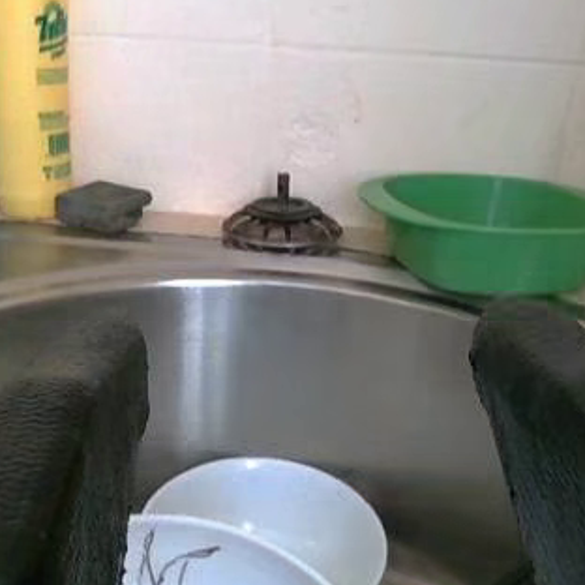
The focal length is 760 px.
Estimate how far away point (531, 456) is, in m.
0.081
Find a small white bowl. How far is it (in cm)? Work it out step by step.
Pixel: (278, 501)
Edges: (186, 471), (385, 559)
Apparent size = sqrt((385 - 186)**2 + (559 - 471)**2) = 218 px
Actual size ~ 11.8 cm
Distance = focal length * actual size / apparent size = 760 * 11.8 / 218 = 41.1 cm
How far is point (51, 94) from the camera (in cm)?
48.5
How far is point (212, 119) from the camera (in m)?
0.518
